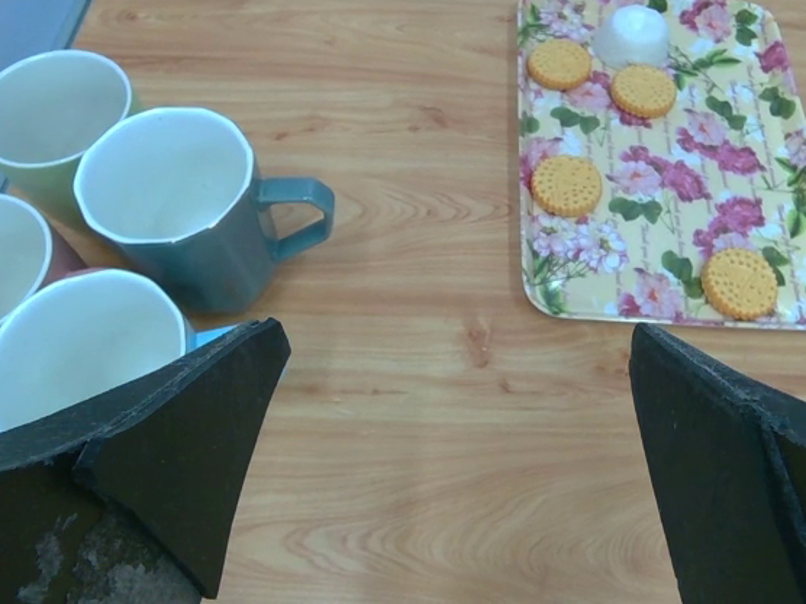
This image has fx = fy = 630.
Edge to edge, how wide is the white cake (centimetres)? Just the number.
5.8
Length of the straight line joining the white cake seen at (634,32) and the floral tray seen at (713,187) (centimetres)? Just the number.
13.5
